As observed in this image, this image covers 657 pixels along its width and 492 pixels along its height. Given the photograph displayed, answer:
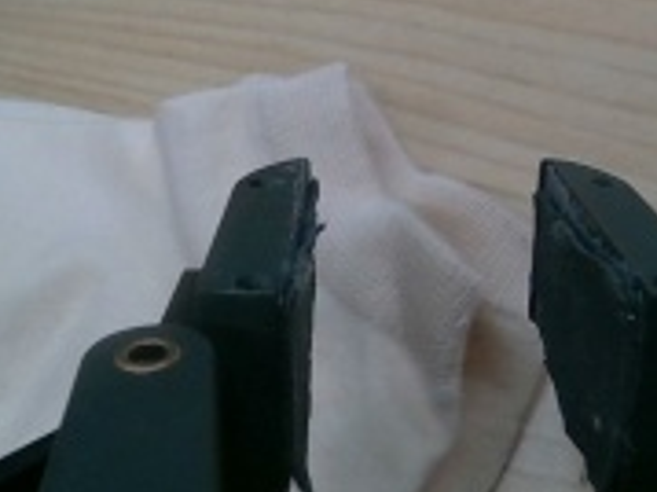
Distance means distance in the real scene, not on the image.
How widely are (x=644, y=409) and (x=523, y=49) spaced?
0.11 meters

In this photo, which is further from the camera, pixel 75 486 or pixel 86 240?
pixel 86 240

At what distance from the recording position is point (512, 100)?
0.16 meters

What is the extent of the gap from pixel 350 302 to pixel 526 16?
0.286 feet

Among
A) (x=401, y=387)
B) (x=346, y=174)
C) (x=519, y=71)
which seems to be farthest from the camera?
(x=519, y=71)

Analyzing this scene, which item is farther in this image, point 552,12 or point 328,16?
point 328,16

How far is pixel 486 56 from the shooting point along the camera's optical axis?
0.550 ft

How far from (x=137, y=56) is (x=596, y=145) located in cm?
12.1

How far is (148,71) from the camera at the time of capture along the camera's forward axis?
0.20 m

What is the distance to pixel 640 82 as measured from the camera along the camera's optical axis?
151 mm

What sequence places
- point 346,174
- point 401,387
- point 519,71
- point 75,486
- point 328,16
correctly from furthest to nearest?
point 328,16, point 519,71, point 346,174, point 401,387, point 75,486

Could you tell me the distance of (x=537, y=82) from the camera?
16.0cm

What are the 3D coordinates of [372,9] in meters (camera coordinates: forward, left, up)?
(0.187, -0.011, 0.057)

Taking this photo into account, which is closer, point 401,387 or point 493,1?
point 401,387

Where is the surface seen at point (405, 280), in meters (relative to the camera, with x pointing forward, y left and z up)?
(0.116, -0.011, -0.005)

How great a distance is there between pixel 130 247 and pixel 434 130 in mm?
66

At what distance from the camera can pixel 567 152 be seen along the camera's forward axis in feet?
0.49

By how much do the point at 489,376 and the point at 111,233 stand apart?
0.275ft

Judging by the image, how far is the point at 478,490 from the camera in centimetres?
11.4

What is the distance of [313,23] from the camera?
7.53 inches

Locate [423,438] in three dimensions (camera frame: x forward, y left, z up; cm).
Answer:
(11.0, -1.3, -2.6)

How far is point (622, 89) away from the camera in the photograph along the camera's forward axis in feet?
0.50
